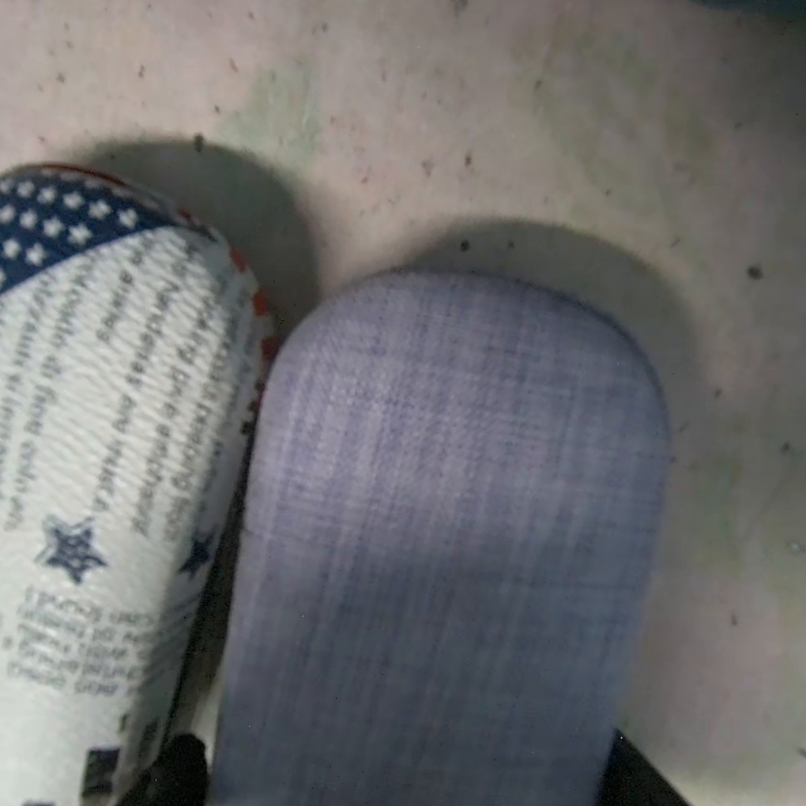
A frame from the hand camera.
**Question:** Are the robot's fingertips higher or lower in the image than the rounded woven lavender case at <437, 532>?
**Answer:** lower

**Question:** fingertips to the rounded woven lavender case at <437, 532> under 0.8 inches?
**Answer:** no

